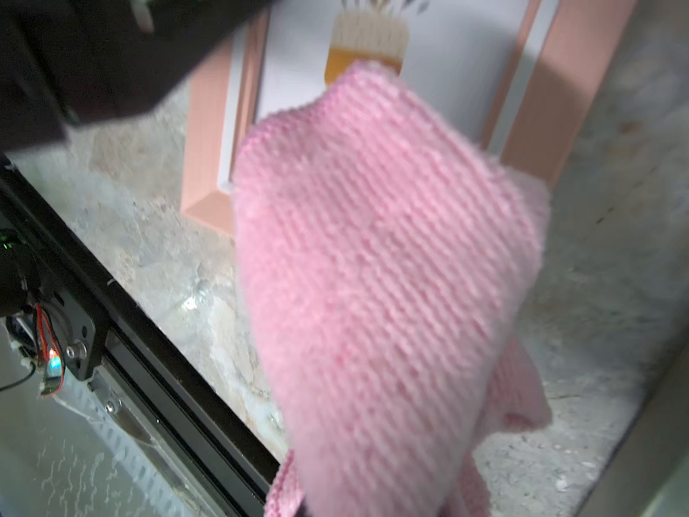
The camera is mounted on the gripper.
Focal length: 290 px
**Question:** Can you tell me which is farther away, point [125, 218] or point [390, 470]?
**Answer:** point [125, 218]

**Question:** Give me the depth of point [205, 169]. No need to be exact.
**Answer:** 5 in

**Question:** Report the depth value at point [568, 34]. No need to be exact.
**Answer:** 3 in

